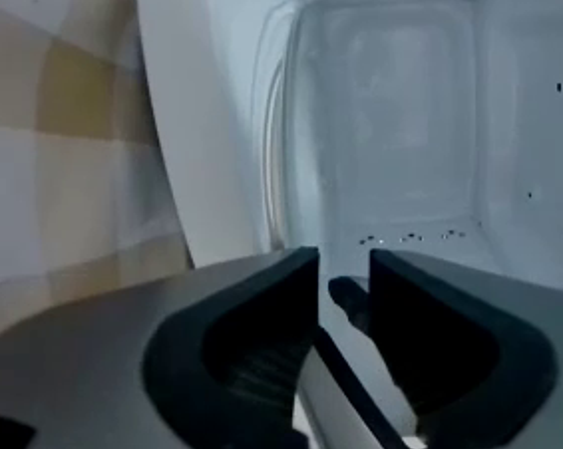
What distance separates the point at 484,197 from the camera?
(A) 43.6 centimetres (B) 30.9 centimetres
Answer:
B
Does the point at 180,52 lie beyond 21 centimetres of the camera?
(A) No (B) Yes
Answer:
A
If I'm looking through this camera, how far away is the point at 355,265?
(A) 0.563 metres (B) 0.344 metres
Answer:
B
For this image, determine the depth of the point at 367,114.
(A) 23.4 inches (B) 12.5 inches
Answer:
B
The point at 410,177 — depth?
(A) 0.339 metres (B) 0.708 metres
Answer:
A
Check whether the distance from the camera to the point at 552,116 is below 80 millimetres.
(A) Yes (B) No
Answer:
B
